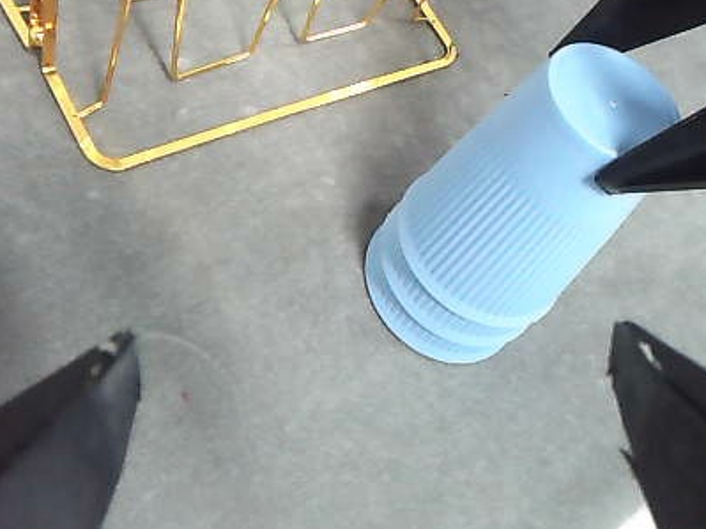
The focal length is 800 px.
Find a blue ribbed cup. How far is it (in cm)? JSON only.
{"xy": [487, 237], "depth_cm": 30.8}
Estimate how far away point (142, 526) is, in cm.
30.2
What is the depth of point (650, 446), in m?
0.107
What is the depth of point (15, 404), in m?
0.098
